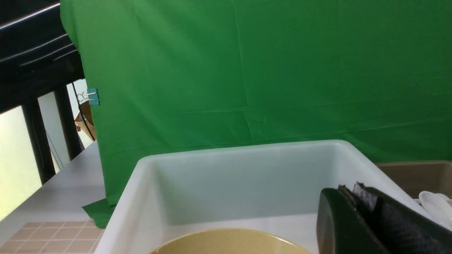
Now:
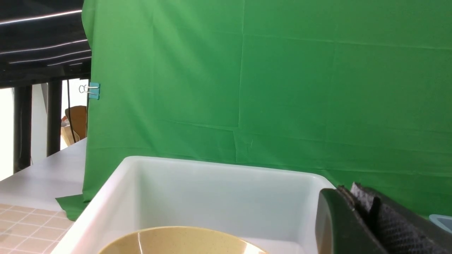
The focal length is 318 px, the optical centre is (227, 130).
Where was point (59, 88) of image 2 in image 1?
[65, 91]
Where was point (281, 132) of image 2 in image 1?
[294, 102]
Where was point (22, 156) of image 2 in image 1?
[45, 165]
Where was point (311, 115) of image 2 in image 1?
[324, 79]
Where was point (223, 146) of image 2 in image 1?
[236, 129]
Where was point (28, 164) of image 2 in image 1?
[53, 172]
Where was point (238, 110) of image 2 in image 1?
[244, 88]
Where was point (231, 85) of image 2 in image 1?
[232, 63]
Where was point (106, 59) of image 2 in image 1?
[96, 62]
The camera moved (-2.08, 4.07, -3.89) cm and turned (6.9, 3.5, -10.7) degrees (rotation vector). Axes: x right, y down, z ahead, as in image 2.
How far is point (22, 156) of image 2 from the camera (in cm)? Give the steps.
Match in image 1: (45, 165)
Lens distortion: small
Without the rotation = (45, 165) rotated by (-6.9, -3.5, 10.7) degrees = (8, 168)
Parallax in x = 8 - 22 = -14 px
Pixels from centre = 8 - 227 = -219 px
Depth = (focal length × move right - pixels from centre × move ahead) / parallax = (318 × (-2.08) - (-219) × (-3.89)) / (-14) = (-661.44 - 851.91) / (-14) = -1513.35 / (-14) = 108.1 cm
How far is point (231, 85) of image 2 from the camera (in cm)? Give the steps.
Match in image 1: (232, 63)
Lens distortion: small
Without the rotation = (232, 63) rotated by (-6.9, -3.5, 10.7) degrees = (221, 102)
Parallax in y = 102 - 85 = 17 px
Pixels from centre = 102 - 130 = -28 px
Depth = (focal length × move down - pixels from centre × move ahead) / parallax = (318 × 4.07 - (-28) × (-3.89)) / 17 = (1294.26 - 108.92) / 17 = 1185.34 / 17 = 69.7 cm
